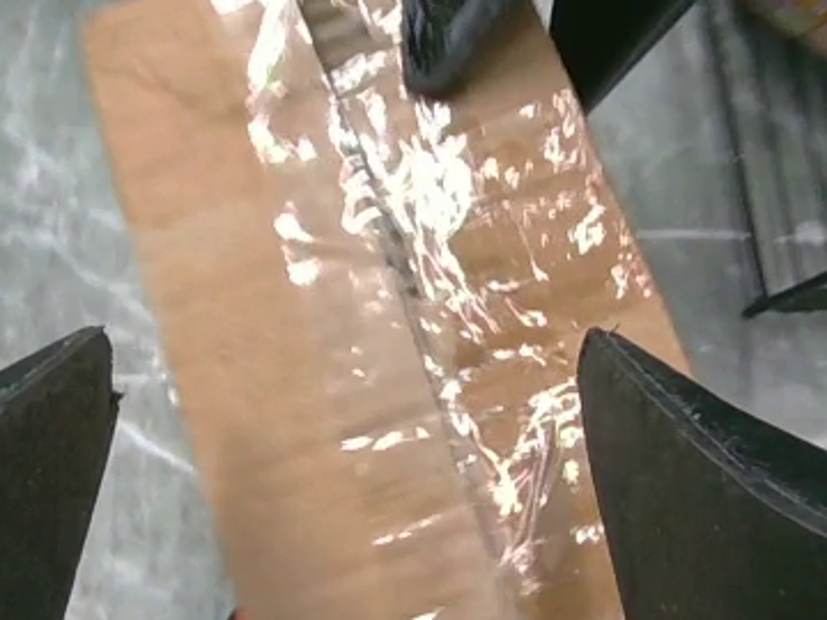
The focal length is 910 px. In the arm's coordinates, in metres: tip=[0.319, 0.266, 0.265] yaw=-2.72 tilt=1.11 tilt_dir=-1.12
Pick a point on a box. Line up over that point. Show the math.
Box: pixel (382, 267)
Going straight down, the gripper lands at: (361, 372)
Gap right in the image ≈ 0.004 m
Gap up in the image ≈ 0.021 m
Image right, in the arm's axes = (cos(yaw), sin(yaw)) = (cos(-2.72), sin(-2.72)) = (-0.912, -0.409)
Image up, in the arm's axes = (-sin(yaw), cos(yaw)) = (0.409, -0.912)
Move = gap right · image right + gap up · image up = 0.004 · (-0.912, -0.409) + 0.021 · (0.409, -0.912) = (0.005, -0.021) m
Goal = tip + move = (0.319, 0.266) + (0.005, -0.021) = (0.324, 0.245) m
Distance to move = √(0.005² + (-0.021)²) = 0.022 m
Lined up already (within 0.02 m)? 0.022 ≥ 0.02, so no
